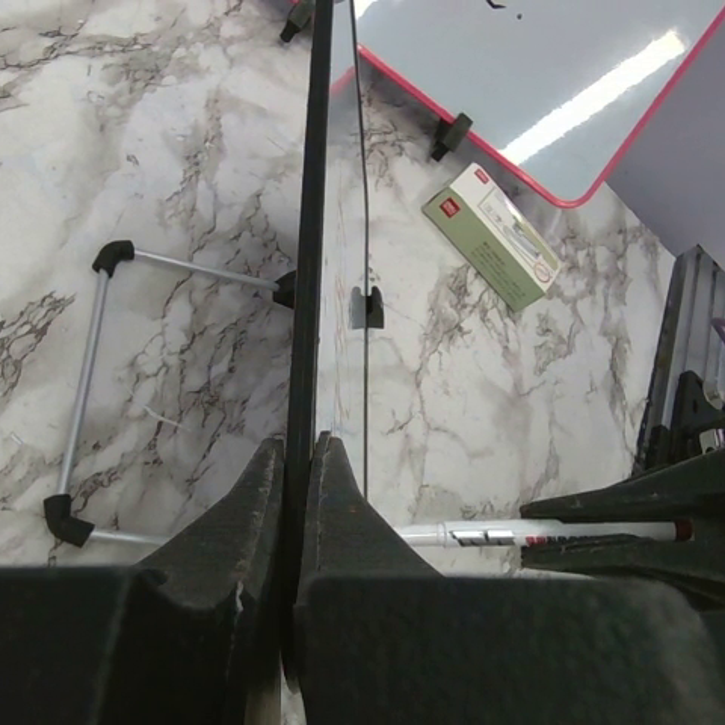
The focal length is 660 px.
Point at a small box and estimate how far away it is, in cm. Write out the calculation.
Location: (475, 215)
Edge pixels: (450, 186), (545, 292)
Size in the image = √((545 - 450)² + (292 - 186)²) = 142 px
Actual size ≈ 10.7 cm
Distance from the camera = focal length · actual size / size in the image = 660 · 10.7 / 142 = 49.7 cm
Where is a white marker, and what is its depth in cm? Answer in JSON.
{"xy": [524, 532], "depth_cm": 25.0}
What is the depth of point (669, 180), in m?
0.72
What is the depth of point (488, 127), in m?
0.53
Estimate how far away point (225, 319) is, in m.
0.37
